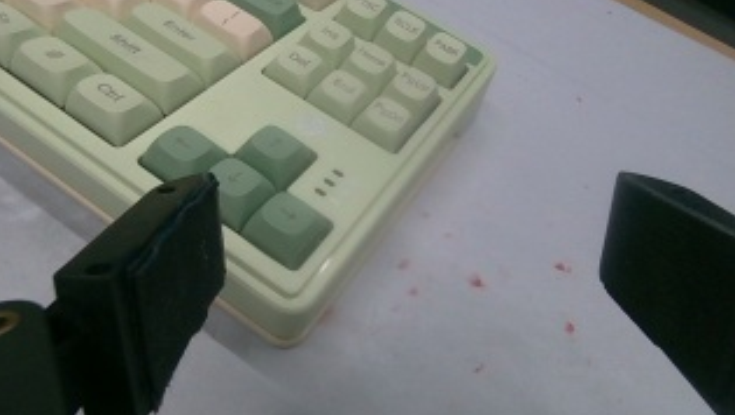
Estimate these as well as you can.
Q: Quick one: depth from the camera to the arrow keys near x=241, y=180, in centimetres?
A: 14.5 centimetres
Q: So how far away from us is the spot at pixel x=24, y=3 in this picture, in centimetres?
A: 16.7 centimetres
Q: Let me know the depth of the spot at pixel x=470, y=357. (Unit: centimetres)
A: 16.4 centimetres
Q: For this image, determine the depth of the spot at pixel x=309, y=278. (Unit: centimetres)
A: 14.1 centimetres
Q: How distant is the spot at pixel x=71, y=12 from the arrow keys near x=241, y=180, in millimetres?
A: 88 millimetres
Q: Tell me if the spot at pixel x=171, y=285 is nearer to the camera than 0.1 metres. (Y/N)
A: Y
